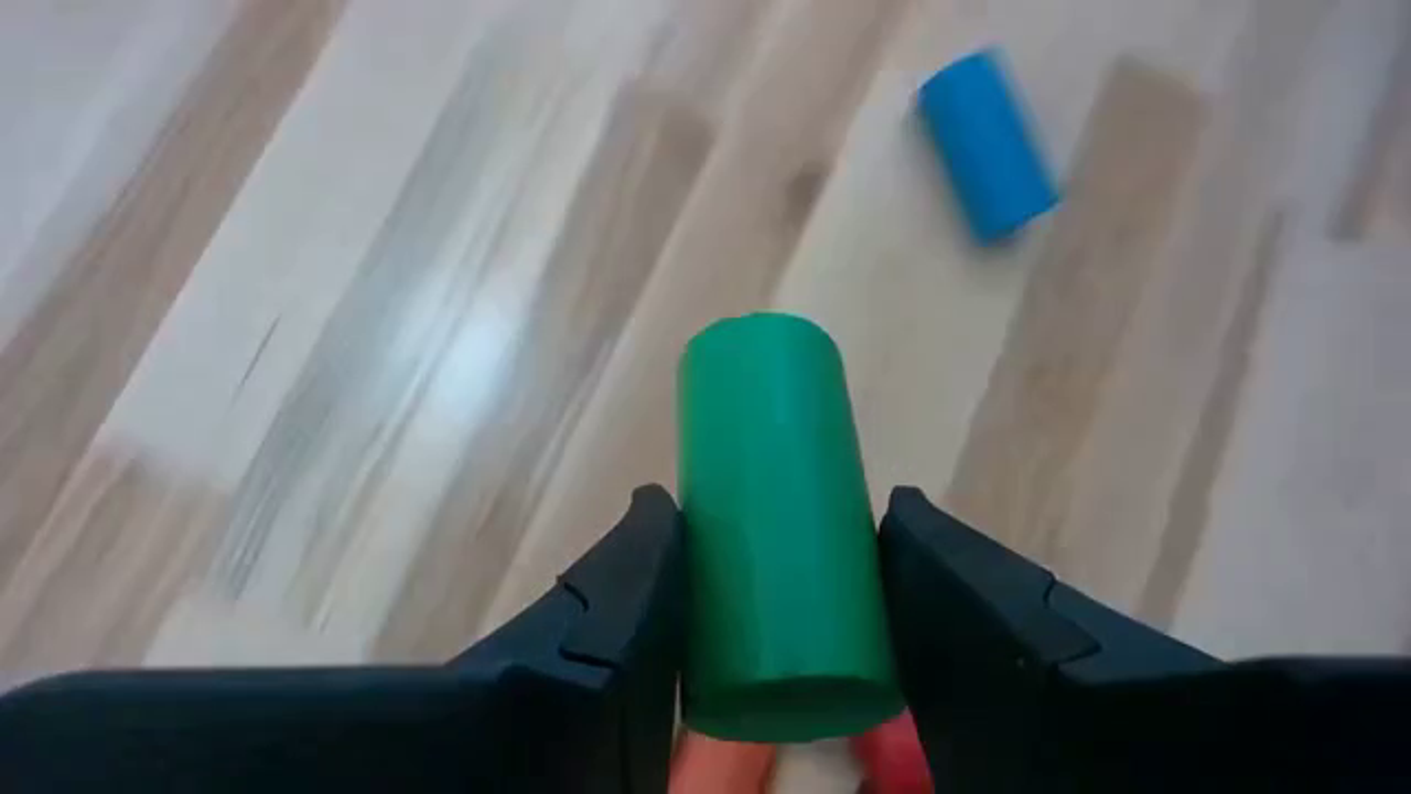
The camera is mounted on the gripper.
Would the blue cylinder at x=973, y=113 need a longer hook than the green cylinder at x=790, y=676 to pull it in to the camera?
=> yes
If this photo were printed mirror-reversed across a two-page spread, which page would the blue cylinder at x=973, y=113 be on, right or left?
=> left
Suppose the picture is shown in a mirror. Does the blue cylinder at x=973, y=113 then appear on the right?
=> no
